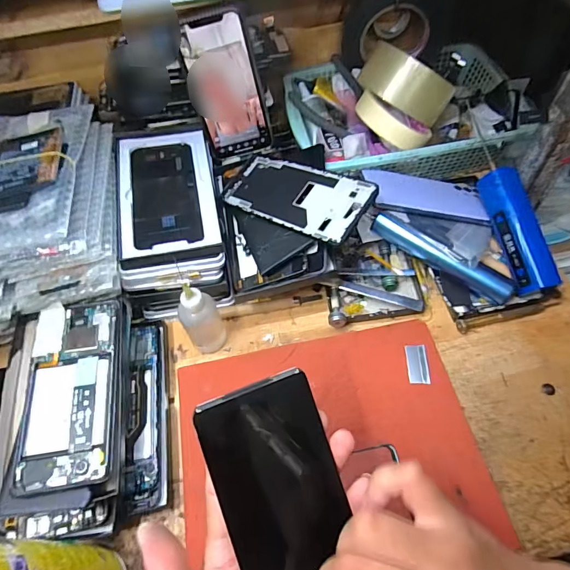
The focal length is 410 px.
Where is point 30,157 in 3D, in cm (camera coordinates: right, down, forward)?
(-22.8, -11.4, 36.8)

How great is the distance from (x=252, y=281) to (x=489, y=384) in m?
0.243

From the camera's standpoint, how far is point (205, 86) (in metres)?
0.436

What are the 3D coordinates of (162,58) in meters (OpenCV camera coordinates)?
(-0.126, -0.232, 0.420)

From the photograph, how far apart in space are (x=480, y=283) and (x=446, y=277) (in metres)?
0.033

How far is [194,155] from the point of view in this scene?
1.470 feet

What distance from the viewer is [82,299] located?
375mm

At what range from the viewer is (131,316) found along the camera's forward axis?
1.347ft

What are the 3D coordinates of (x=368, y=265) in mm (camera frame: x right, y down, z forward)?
(93, -22, 458)

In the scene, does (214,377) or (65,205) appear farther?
(214,377)

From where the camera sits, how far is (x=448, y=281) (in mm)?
433

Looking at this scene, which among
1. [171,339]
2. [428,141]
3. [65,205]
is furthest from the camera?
[428,141]

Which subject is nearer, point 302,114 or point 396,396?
point 396,396

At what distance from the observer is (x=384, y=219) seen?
42.9 cm

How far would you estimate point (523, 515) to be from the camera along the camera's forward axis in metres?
0.327

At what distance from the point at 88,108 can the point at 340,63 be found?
30.8cm

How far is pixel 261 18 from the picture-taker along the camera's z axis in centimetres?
47.7

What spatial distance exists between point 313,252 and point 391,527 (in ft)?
0.793

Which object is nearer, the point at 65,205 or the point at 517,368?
the point at 65,205

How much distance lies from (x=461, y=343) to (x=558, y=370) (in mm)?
87

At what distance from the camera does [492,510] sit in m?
0.324

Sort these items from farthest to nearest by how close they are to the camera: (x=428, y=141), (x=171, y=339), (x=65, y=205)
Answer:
(x=428, y=141), (x=171, y=339), (x=65, y=205)
